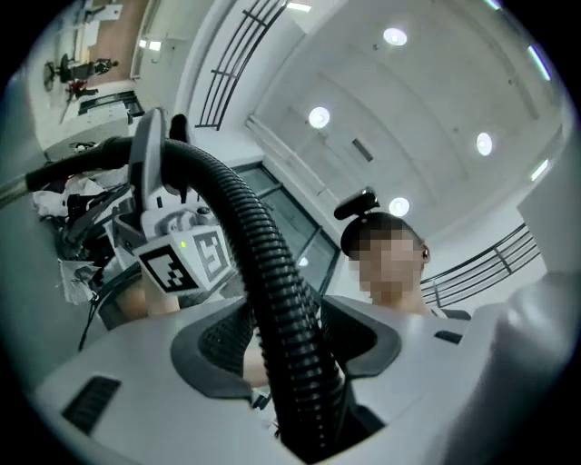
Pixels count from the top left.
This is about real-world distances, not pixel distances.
est. distance pixel 228,160 to pixel 402,164 - 4.21 m
farther from viewpoint pixel 228,160 vs pixel 339,256 - pixel 339,256
pixel 332,115 vs pixel 276,129 closest - pixel 332,115
lens-to-pixel 287,164 distance - 3.65 m
